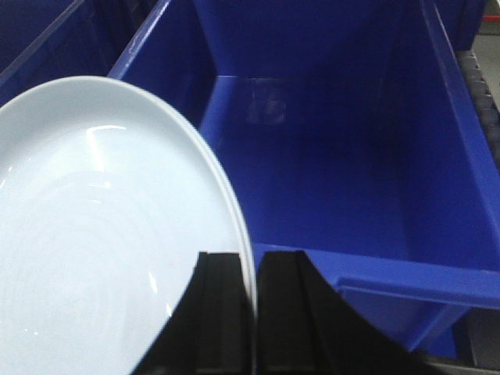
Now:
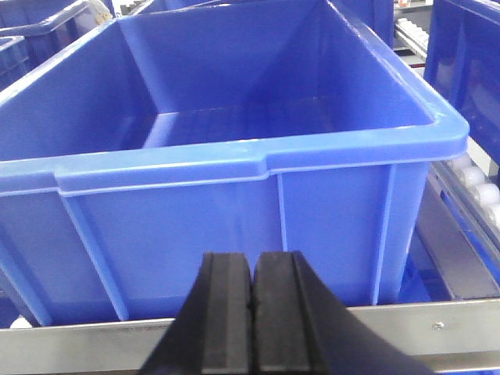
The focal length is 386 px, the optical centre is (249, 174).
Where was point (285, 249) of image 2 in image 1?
hidden
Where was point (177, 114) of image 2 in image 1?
[236, 78]
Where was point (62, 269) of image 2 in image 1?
hidden
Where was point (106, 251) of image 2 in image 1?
hidden
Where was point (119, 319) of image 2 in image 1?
hidden
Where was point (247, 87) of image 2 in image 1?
[312, 62]
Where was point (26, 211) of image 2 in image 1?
hidden
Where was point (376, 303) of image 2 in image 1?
hidden
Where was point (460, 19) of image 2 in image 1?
out of view
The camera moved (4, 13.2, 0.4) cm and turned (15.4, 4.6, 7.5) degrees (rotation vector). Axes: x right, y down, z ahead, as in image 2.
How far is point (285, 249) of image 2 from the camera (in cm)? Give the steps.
Same point in image 1: hidden, so can't triangulate
Estimated depth ≈ 26.6 cm
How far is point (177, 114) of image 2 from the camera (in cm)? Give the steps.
Same point in image 1: (236, 78)
Lens distortion: small
Corrected for the turn = (236, 78) rotated by (-15.4, -4.6, -7.5) degrees = (200, 188)
Parallax in y = 188 − 114 = 74 px
Pixels from centre = 188 − 174 = 14 px
Depth = (focal length × move down − pixels from centre × move ahead) ÷ parallax = (386 × 13.2 − 14 × 0.4) ÷ 74 = (5095.2 − 5.6) ÷ 74 = 5089.6 ÷ 74 = 68.8 cm
